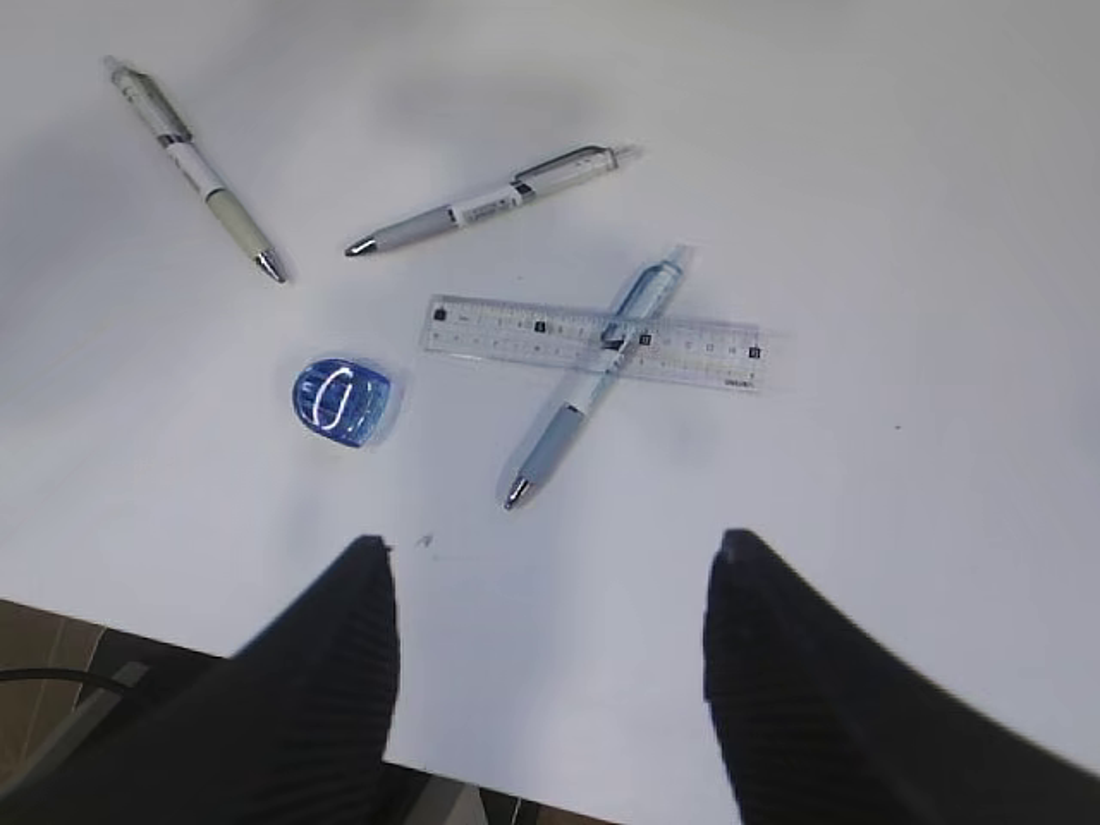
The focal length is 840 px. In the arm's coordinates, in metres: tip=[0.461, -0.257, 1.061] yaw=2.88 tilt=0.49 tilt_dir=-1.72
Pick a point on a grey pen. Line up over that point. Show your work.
Grey pen: at (480, 201)
Where the gripper would land: (571, 468)
Gap right in the picture ≈ -0.043 m
Gap up in the picture ≈ 0.128 m
Picture right, in the arm's axes = (cos(yaw), sin(yaw)) = (cos(2.88), sin(2.88)) = (-0.966, 0.259)
Picture up, in the arm's axes = (-sin(yaw), cos(yaw)) = (-0.259, -0.966)
Move = gap right × picture right + gap up × picture up = -0.043 × (-0.966, 0.259) + 0.128 × (-0.259, -0.966) = (0.008, -0.135) m
Target = tip + move = (0.461, -0.257) + (0.008, -0.135) = (0.469, -0.392) m
Distance to move = √(0.008² + (-0.135)²) = 0.135 m
Already lined up (within 0.02 m)? 0.135 ≥ 0.02, so no
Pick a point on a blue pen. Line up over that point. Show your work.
Blue pen: at (595, 378)
Where the gripper would land: (571, 468)
Gap right in the picture ≈ 0.011 m
Gap up in the picture ≈ 0.042 m
Picture right, in the arm's axes = (cos(yaw), sin(yaw)) = (cos(2.88), sin(2.88)) = (-0.966, 0.259)
Picture up, in the arm's axes = (-sin(yaw), cos(yaw)) = (-0.259, -0.966)
Move = gap right × picture right + gap up × picture up = 0.011 × (-0.966, 0.259) + 0.042 × (-0.259, -0.966) = (-0.022, -0.038) m
Target = tip + move = (0.461, -0.257) + (-0.022, -0.038) = (0.439, -0.295) m
Distance to move = √((-0.022)² + (-0.038)²) = 0.044 m
Already lined up (within 0.02 m)? 0.044 ≥ 0.02, so no
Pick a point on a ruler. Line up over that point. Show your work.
Ruler: at (595, 341)
Where the gripper would land: (571, 468)
Gap right in the picture ≈ 0.012 m
Gap up in the picture ≈ 0.060 m
Picture right, in the arm's axes = (cos(yaw), sin(yaw)) = (cos(2.88), sin(2.88)) = (-0.966, 0.259)
Picture up, in the arm's axes = (-sin(yaw), cos(yaw)) = (-0.259, -0.966)
Move = gap right × picture right + gap up × picture up = 0.012 × (-0.966, 0.259) + 0.060 × (-0.259, -0.966) = (-0.027, -0.055) m
Target = tip + move = (0.461, -0.257) + (-0.027, -0.055) = (0.434, -0.312) m
Distance to move = √((-0.027)² + (-0.055)²) = 0.061 m
Already lined up (within 0.02 m)? 0.061 ≥ 0.02, so no
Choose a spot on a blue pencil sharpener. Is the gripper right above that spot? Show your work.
Blue pencil sharpener: at (348, 403)
Where the gripper would land: (571, 468)
Gap right in the picture ≈ -0.102 m
Gap up in the picture ≈ 0.032 m
Picture right, in the arm's axes = (cos(yaw), sin(yaw)) = (cos(2.88), sin(2.88)) = (-0.966, 0.259)
Picture up, in the arm's axes = (-sin(yaw), cos(yaw)) = (-0.259, -0.966)
Move = gap right × picture right + gap up × picture up = -0.102 × (-0.966, 0.259) + 0.032 × (-0.259, -0.966) = (0.090, -0.057) m
Target = tip + move = (0.461, -0.257) + (0.090, -0.057) = (0.551, -0.314) m
Distance to move = √(0.090² + (-0.057)²) = 0.107 m
Lined up (within 0.02 m)? 0.107 ≥ 0.02, so no
